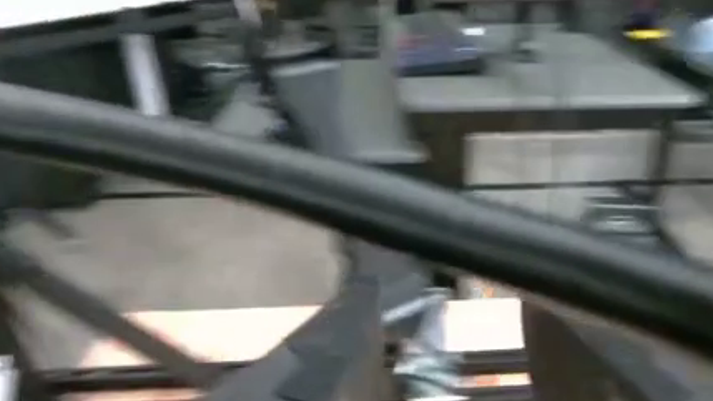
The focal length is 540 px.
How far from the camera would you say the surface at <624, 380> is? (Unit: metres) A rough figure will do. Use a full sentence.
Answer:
The distance between the lens and the surface at <624, 380> is 0.06 metres.
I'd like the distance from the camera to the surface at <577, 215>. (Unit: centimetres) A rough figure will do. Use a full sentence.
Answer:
The surface at <577, 215> appears at a camera distance of 238 centimetres.
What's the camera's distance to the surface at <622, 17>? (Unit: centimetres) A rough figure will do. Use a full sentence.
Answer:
The surface at <622, 17> lies at roughly 241 centimetres from the camera.
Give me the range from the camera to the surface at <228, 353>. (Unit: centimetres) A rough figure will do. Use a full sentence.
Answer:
Relative to the camera, the surface at <228, 353> sits at a depth of 66 centimetres.
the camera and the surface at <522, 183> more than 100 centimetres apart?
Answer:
yes
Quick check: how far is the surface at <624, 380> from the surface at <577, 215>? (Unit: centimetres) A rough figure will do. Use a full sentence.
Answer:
The vector from the surface at <624, 380> to the surface at <577, 215> has a length of 252 centimetres.
